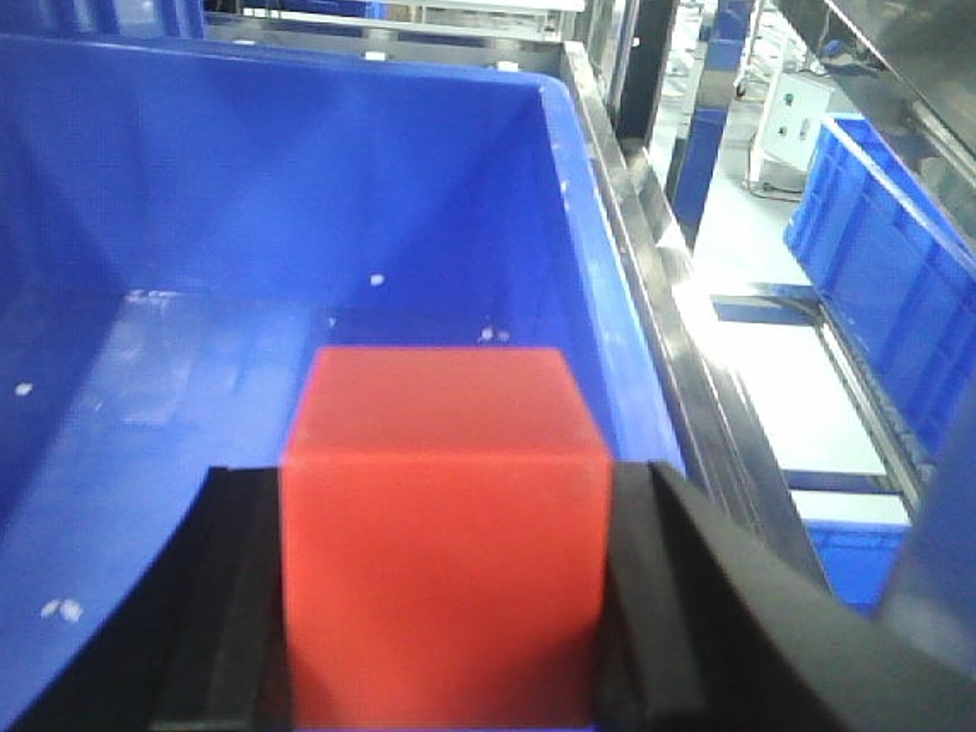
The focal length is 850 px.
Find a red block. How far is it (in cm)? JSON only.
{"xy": [440, 510], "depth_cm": 8.4}
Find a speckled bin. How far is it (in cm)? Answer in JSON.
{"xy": [113, 219], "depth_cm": 53.4}
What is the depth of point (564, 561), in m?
0.089
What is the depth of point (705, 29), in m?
0.832
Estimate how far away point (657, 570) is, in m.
0.089
